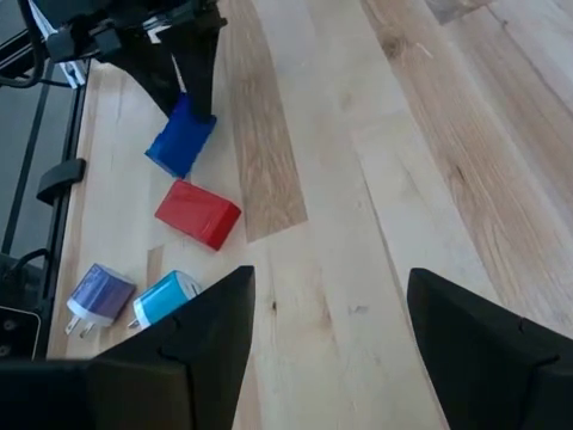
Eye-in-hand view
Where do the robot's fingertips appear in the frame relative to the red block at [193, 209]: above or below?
The robot's fingertips appear below the red block at [193, 209] in the frame.

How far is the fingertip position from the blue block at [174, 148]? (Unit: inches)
My estimate: 9.3 inches.

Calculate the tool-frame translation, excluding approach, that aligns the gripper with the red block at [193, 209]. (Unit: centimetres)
The gripper should go 8.5 centimetres to the left and 3.8 centimetres down.

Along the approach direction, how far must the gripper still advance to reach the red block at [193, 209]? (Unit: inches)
I'd say 6.7 inches.

